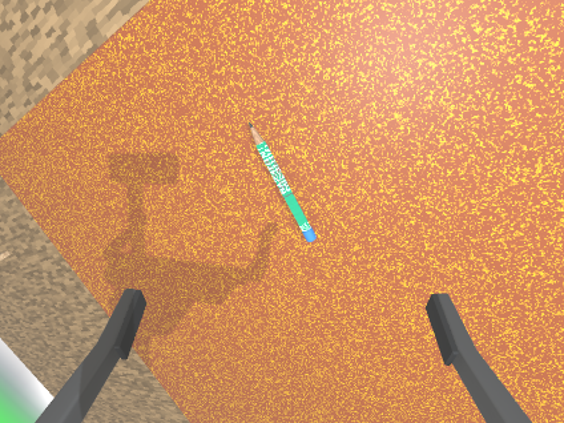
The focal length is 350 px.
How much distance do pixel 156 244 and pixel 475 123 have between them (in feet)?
1.175

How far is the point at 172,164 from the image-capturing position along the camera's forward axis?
0.349 meters

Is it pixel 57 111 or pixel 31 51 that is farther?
pixel 31 51

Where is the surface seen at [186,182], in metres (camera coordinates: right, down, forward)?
(-0.097, -0.029, 0.354)

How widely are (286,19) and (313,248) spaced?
0.635 feet

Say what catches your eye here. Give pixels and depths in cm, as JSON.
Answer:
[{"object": "pencil", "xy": [282, 185], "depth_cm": 29.7}]

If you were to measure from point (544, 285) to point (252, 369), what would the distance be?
35.9 cm

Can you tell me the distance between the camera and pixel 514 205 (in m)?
0.240

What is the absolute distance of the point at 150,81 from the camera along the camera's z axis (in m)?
0.308

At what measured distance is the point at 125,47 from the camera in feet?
0.983

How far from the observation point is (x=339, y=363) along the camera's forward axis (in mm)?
402

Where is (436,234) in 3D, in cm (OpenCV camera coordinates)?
(11.9, 1.8, 27.4)

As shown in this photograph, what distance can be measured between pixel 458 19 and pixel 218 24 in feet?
0.534

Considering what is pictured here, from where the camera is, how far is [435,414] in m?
0.380

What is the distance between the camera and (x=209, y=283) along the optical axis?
0.426 m

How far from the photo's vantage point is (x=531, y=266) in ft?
0.843
